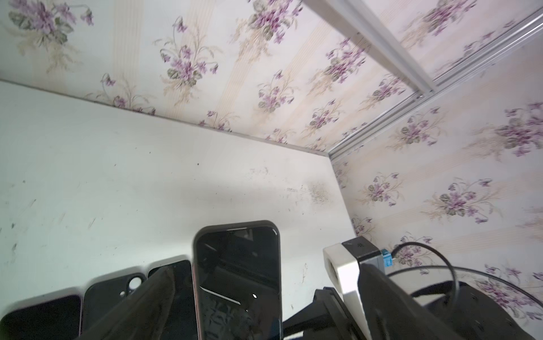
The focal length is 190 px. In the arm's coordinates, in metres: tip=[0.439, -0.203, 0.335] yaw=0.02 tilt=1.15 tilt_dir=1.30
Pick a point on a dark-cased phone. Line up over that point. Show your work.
Dark-cased phone: at (236, 267)
Going straight down, the gripper lands at: (206, 290)
Offset right in the image ≈ 0.018 m
Offset up in the image ≈ 0.016 m
Image right, in the arm's axes = (cos(yaw), sin(yaw)) = (cos(0.02), sin(0.02)) = (1.000, 0.020)
Image up, in the arm's axes = (-sin(yaw), cos(yaw)) = (-0.020, 1.000)
Move = offset right × image right + offset up × image up = 0.018 × (1.000, 0.020) + 0.016 × (-0.020, 1.000) = (0.018, 0.016) m
New position = tip + move = (0.439, -0.203) + (0.018, 0.016) = (0.457, -0.187) m
Distance to move = √(0.018² + 0.016²) = 0.024 m
Lined up before the move (within 0.02 m)? 0.024 ≥ 0.02, so no
